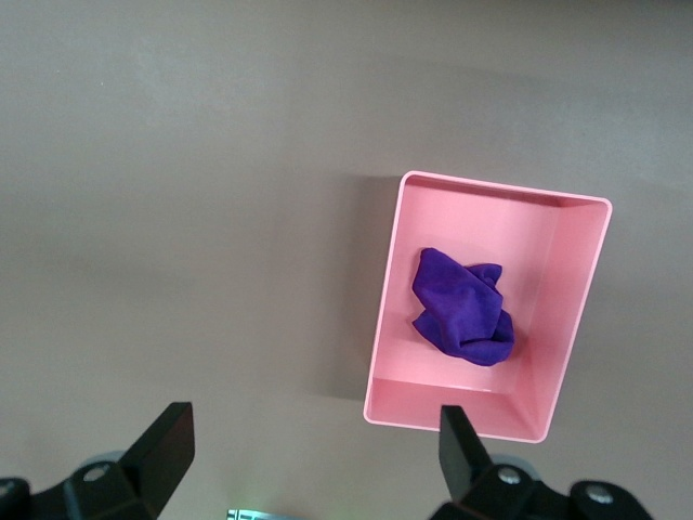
Query: How far are the tips of the gripper jaws from the cloth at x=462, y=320 (centimeters)?
Result: 43.3cm.
